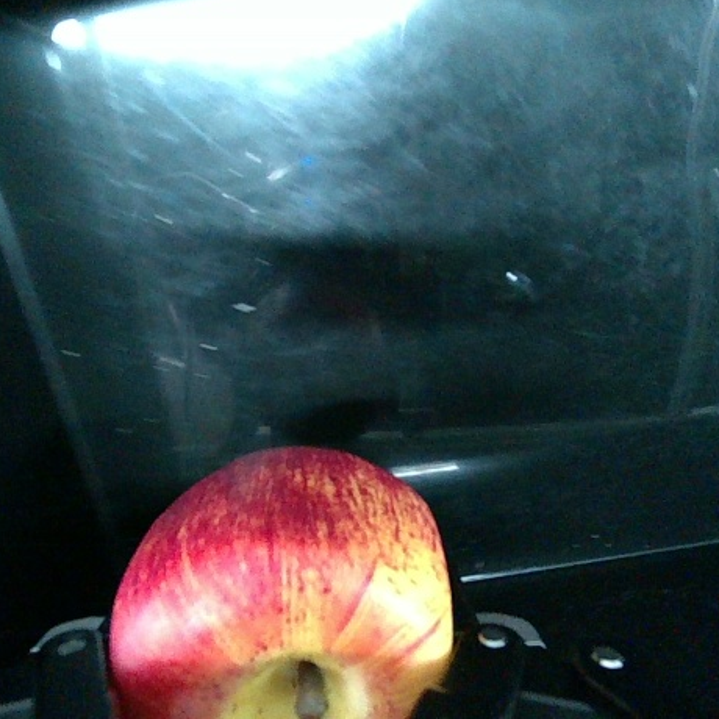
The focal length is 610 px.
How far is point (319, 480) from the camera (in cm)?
11.0
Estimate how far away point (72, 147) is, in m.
0.171
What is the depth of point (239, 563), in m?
0.092
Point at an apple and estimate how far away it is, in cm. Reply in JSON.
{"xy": [283, 583], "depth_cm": 9.0}
